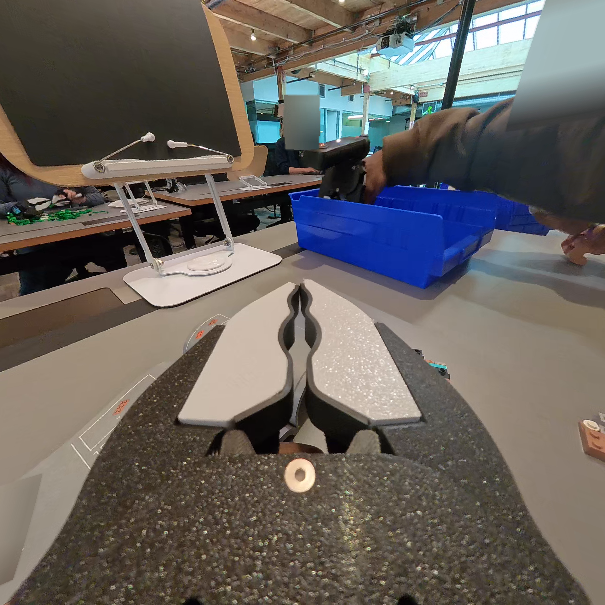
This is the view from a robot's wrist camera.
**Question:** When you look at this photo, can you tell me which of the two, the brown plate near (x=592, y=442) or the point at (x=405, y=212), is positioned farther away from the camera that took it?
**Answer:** I think the point at (x=405, y=212).

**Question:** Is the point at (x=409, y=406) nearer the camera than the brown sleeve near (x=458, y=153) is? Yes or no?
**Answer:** Yes.

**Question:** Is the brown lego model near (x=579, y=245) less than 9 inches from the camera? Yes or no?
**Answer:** No.

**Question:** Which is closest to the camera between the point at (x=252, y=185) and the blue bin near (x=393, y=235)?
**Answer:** The closer one is the blue bin near (x=393, y=235).

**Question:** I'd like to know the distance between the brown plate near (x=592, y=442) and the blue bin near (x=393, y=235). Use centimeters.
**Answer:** Straight line: 27.0 centimeters.

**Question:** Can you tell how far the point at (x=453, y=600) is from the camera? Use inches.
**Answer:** It's 1.4 inches away.

